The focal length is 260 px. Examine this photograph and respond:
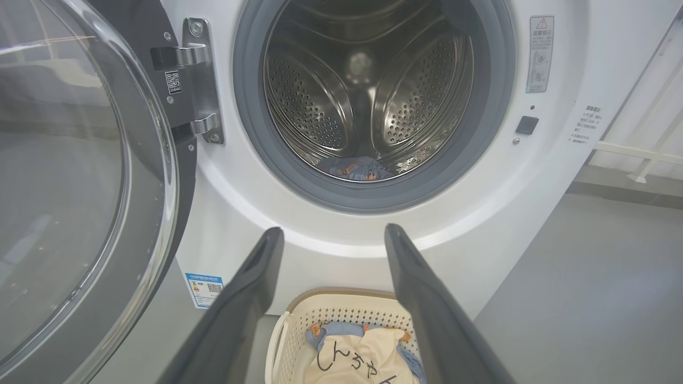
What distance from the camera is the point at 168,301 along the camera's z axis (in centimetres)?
53.6

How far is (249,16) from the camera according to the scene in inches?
10.53

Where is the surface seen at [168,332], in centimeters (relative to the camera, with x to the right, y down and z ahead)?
(-32.9, 28.6, 48.9)

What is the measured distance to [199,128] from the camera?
29.9 cm

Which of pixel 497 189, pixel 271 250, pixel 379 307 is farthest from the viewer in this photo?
pixel 379 307

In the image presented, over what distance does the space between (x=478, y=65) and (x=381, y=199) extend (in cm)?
21.3

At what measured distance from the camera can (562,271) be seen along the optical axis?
0.73 meters

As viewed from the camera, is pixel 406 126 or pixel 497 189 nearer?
pixel 497 189

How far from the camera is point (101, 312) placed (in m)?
0.18

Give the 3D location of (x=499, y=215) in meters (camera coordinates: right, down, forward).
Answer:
(0.234, 0.046, 0.376)

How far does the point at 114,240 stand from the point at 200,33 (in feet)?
0.73

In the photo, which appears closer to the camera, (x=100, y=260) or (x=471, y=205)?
(x=100, y=260)

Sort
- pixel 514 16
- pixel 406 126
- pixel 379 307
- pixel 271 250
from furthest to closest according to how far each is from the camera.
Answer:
pixel 406 126 > pixel 379 307 > pixel 514 16 > pixel 271 250

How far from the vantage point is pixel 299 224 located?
41.7 cm

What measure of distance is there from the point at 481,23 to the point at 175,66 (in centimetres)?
31.7

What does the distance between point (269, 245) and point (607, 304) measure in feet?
3.18

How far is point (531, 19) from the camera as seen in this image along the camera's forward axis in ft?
0.86

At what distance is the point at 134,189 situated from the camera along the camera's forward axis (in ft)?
0.67

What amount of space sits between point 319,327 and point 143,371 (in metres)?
0.31

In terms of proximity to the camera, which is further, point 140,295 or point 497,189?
point 497,189

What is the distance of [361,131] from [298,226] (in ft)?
1.17

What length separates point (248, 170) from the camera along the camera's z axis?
1.207 feet

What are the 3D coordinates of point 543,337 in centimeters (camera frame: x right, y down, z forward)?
(45.7, 34.4, 55.7)
